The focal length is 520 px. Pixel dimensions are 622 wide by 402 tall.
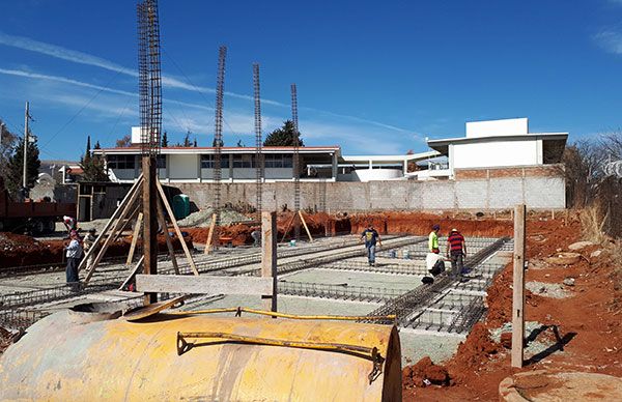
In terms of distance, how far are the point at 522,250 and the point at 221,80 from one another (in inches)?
834

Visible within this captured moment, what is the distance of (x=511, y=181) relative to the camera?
109ft

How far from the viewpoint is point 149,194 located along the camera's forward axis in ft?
23.6

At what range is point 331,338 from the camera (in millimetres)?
3051

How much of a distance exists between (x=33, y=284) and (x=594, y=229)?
57.3 feet

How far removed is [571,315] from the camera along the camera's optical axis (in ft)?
28.4

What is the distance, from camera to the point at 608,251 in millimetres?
13164

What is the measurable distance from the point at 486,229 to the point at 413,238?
591 centimetres

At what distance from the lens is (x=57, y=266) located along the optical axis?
15695 millimetres

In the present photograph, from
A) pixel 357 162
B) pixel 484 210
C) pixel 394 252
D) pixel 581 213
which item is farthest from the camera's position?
pixel 357 162

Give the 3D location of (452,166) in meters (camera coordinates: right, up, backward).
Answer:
(11.97, 2.94, -43.88)

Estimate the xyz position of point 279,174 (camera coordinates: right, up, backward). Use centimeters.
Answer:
(-257, 215, -4219)

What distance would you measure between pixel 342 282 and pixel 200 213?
19.5 metres

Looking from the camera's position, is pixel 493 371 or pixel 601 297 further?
pixel 601 297

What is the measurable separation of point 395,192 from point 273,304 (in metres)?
33.3

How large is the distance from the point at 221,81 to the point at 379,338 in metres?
23.7

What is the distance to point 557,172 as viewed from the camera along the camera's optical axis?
32156mm

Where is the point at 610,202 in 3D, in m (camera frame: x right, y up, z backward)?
(9.02, -0.05, -15.64)

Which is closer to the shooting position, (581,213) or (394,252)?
(394,252)

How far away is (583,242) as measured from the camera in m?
17.4

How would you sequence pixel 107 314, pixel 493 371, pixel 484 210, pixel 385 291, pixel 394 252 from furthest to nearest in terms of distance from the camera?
pixel 484 210
pixel 394 252
pixel 385 291
pixel 493 371
pixel 107 314

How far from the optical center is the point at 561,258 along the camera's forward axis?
1527 cm
